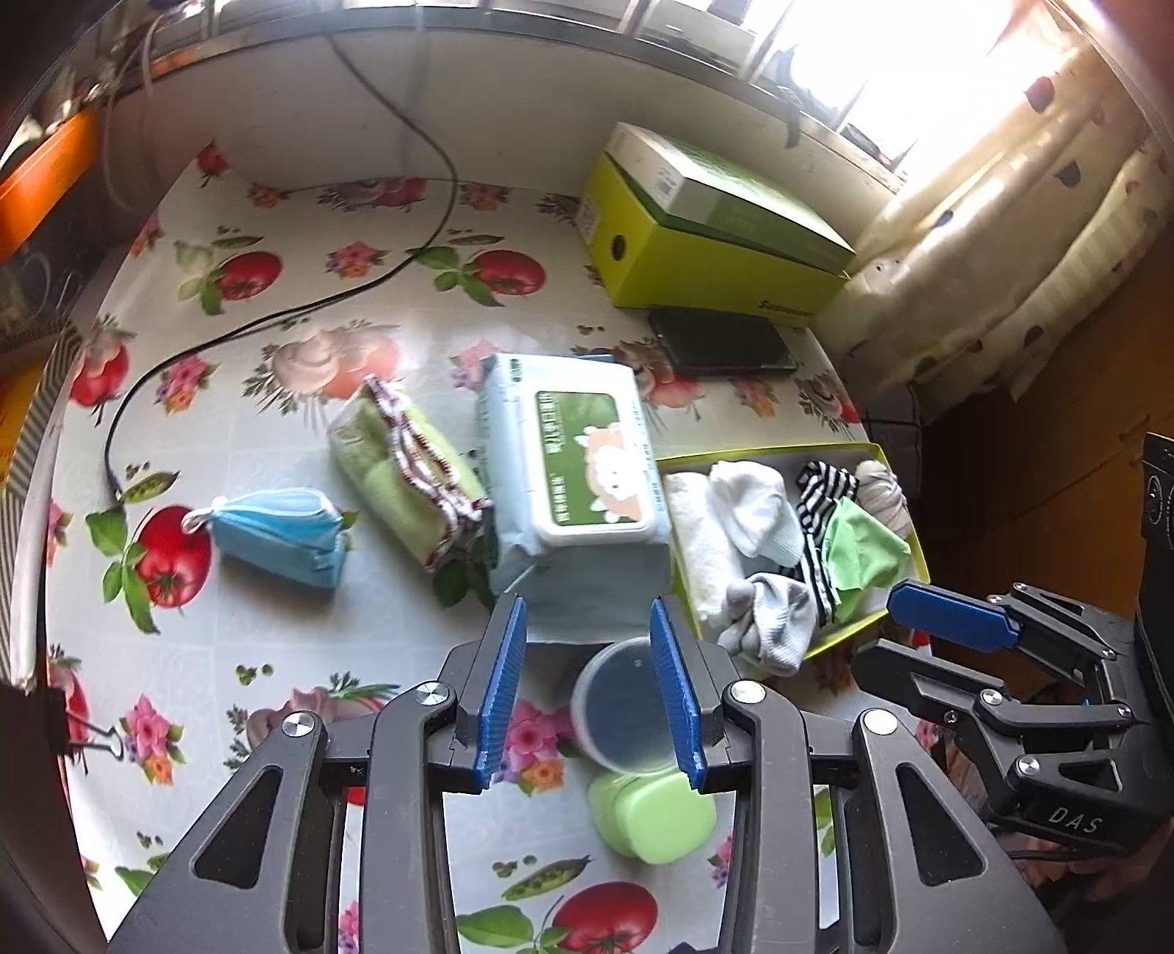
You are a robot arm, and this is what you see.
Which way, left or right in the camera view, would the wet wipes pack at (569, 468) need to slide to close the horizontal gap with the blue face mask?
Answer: left
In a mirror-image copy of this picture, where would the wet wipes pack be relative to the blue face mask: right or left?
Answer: left
